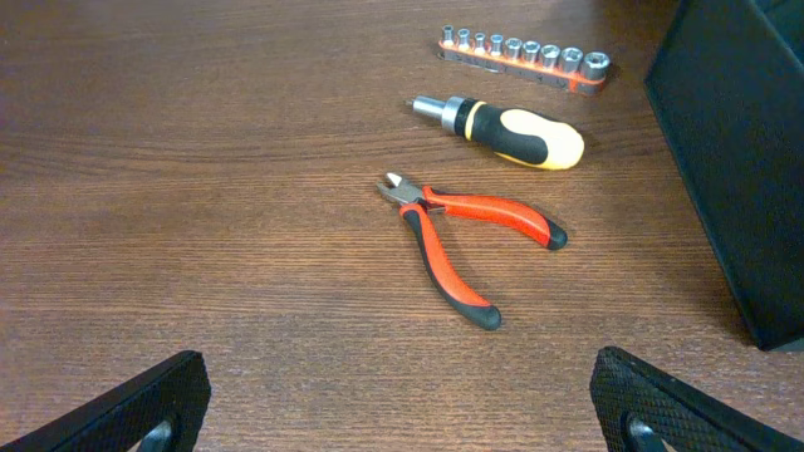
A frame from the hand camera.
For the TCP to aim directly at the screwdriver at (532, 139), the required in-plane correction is seven centimetres right and two centimetres up.
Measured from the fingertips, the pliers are fourteen centimetres away.
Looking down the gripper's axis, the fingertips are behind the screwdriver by fifteen centimetres.
